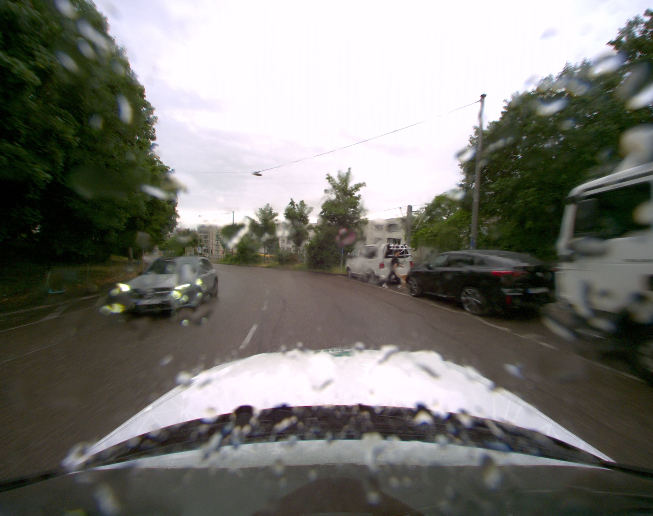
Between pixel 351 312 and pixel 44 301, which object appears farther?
pixel 44 301

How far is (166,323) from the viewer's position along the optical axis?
6.65 m

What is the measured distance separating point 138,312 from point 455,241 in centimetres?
2747

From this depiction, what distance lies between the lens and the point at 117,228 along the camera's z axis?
12.0m

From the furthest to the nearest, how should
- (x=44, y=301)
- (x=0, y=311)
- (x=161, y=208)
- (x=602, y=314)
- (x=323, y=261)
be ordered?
(x=323, y=261)
(x=161, y=208)
(x=44, y=301)
(x=0, y=311)
(x=602, y=314)

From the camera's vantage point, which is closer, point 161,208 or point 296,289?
point 296,289

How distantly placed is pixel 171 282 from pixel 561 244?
8.77 meters

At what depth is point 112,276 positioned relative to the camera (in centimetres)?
1572

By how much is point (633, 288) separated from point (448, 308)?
13.2 ft

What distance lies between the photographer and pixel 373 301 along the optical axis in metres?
8.00

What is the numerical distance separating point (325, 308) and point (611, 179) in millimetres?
6115

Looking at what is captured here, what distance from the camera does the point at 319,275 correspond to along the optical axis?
17770 mm

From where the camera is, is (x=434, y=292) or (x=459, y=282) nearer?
(x=459, y=282)

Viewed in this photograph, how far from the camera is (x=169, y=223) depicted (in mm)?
25266

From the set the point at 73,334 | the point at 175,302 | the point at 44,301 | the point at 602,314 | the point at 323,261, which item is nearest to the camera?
the point at 602,314

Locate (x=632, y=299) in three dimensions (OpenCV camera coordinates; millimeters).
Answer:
(3476, 490, 2815)

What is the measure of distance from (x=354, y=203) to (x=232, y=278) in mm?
10536

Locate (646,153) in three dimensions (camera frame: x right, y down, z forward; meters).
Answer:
(3.61, -1.17, 2.79)

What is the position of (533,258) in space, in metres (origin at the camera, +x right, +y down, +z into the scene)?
(4.43, 0.05, 5.33)

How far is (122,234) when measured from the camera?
580 inches

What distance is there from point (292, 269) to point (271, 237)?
1103 cm

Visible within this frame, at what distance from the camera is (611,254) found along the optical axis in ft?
9.85

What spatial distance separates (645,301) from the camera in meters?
2.68
